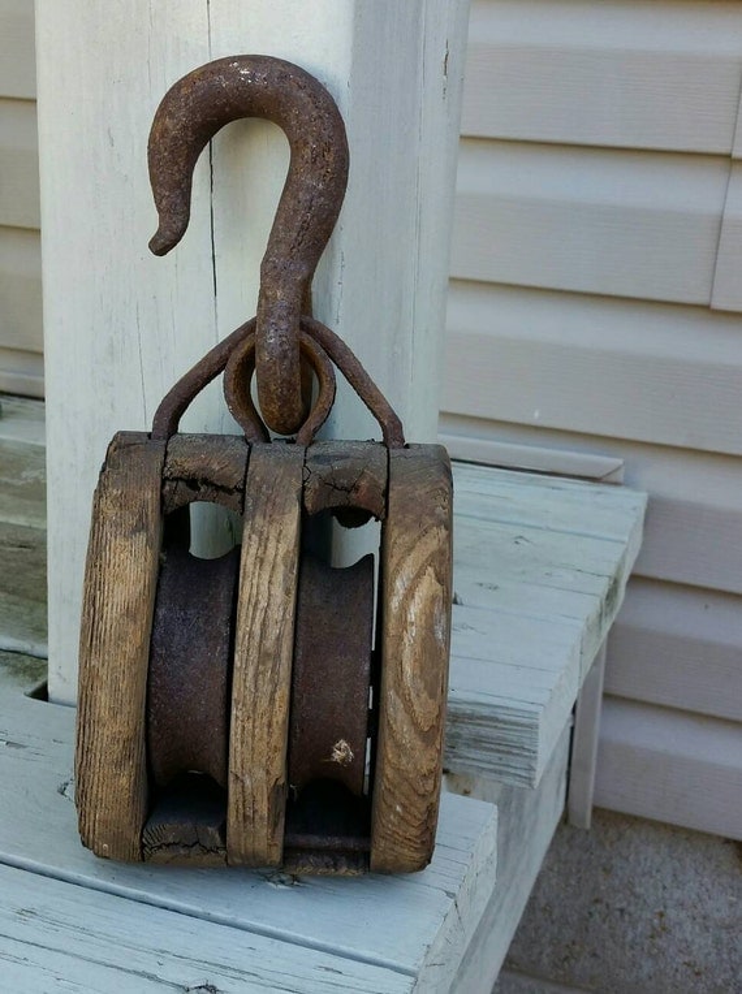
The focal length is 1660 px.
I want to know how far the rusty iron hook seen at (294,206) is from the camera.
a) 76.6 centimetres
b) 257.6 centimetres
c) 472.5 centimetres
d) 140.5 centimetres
a) 76.6 centimetres
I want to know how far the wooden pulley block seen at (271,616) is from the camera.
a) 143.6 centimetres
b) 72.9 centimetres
b) 72.9 centimetres
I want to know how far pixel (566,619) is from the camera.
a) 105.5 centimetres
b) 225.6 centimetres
a) 105.5 centimetres
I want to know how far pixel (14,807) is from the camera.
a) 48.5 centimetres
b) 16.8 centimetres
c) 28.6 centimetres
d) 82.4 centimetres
d) 82.4 centimetres
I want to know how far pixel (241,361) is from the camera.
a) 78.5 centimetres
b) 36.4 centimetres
a) 78.5 centimetres
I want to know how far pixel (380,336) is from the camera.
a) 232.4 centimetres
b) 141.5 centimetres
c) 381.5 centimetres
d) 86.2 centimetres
d) 86.2 centimetres
